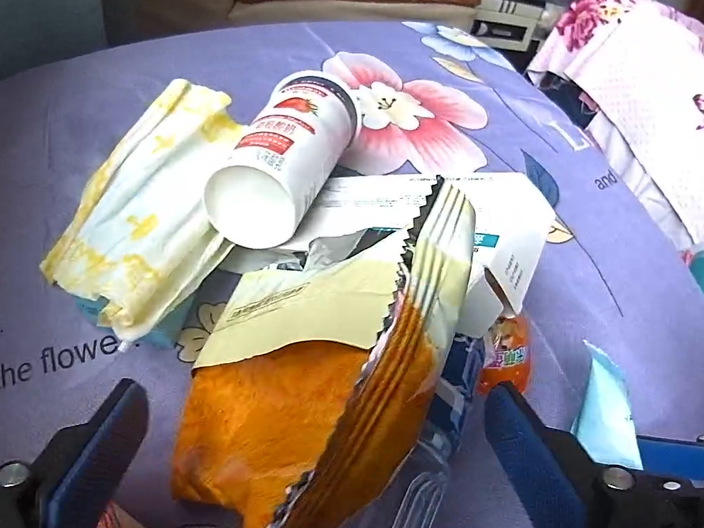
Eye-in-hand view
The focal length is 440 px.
### If this image had been mistakenly mirrored left-to-right, on which side of the small orange jelly cup at (506,353) would the tipped white cup at (286,160) appear, left or right?
right

### To avoid crossing, the arm entering from the image's left edge should take which object, the tipped white cup at (286,160) or the crumpled yellow-and-white wrapper?
the crumpled yellow-and-white wrapper

### Suppose the image is rotated so its left edge becomes the top edge. Would the crumpled yellow-and-white wrapper be above or below the small orange jelly cup at (506,353)?
above

### Which side of centre would the white carton at (496,232) appear on in a copy of this photo wrongly mirrored left-to-right once, left or right?
left

### If you guide a person sharing the camera's view toward the white carton at (496,232) by clock directions, with 12 straight ahead, is it closer to 9 o'clock or 3 o'clock?
3 o'clock

